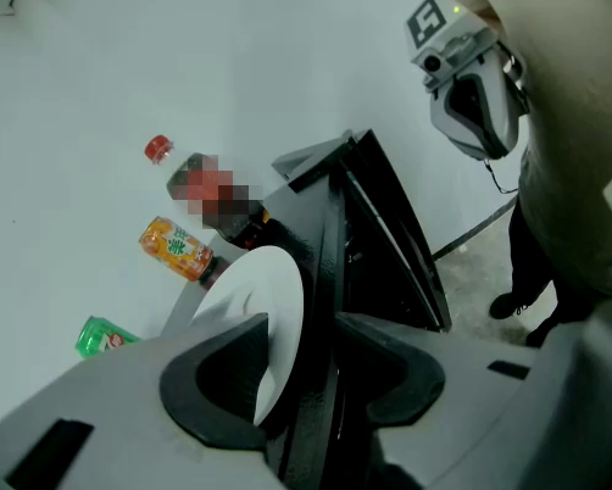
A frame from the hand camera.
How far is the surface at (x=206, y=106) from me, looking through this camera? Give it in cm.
about 41.2 centimetres
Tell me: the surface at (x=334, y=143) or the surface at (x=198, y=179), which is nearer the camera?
the surface at (x=198, y=179)
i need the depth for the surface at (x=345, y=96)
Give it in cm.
about 44.5 centimetres
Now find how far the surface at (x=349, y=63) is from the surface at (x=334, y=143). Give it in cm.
about 43.0 centimetres
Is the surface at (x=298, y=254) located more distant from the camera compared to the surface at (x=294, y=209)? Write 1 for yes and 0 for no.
0
